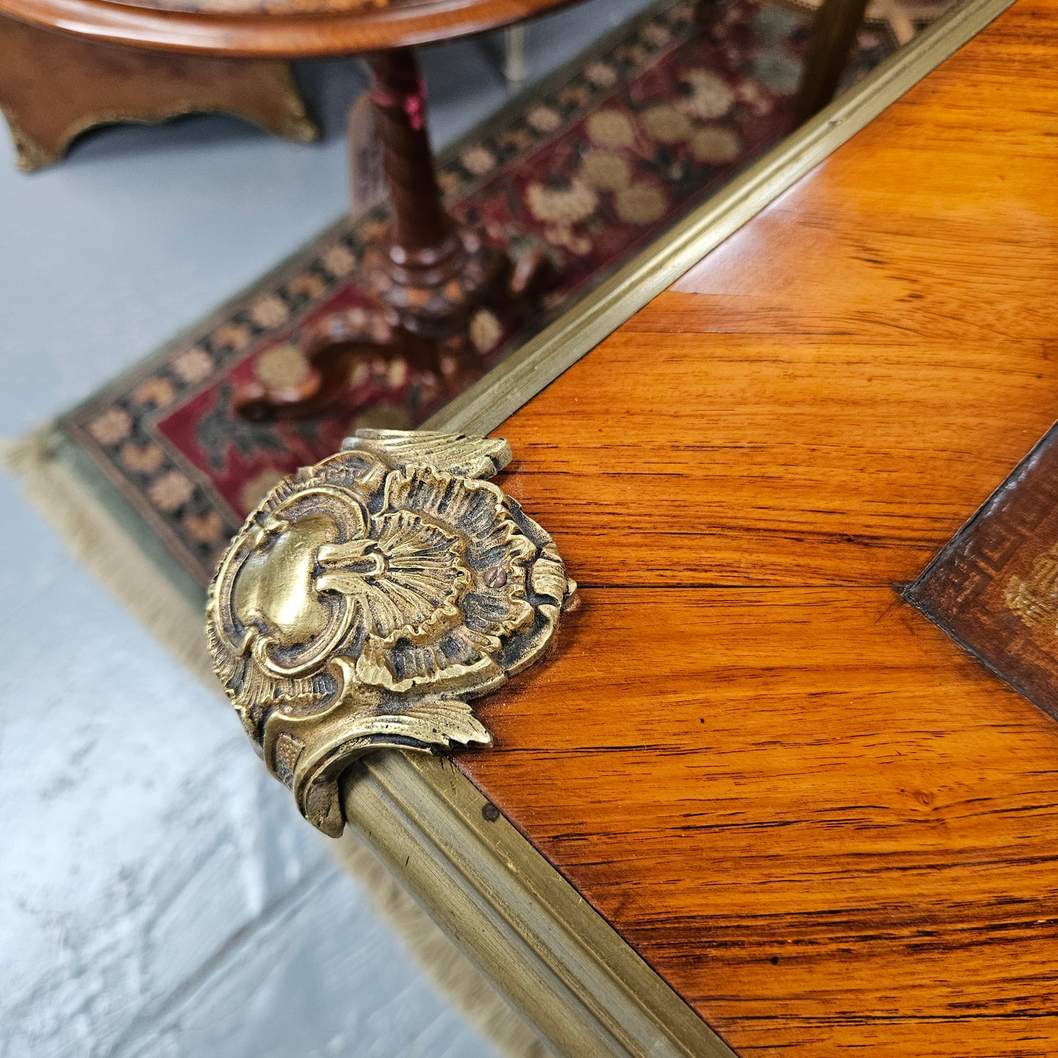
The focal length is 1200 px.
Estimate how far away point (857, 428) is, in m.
0.946
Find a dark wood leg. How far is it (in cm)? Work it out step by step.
Position in the image: (406, 271)
Edge pixels: (323, 408), (413, 55)
Apparent size = √((413 − 323)² + (408 − 55)²) = 364 px
Real size ≈ 48.0 cm
Distance = focal length × real size / apparent size = 1200 × 48.0 / 364 = 158.2 cm
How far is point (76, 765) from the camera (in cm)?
147.6
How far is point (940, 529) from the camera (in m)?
0.918
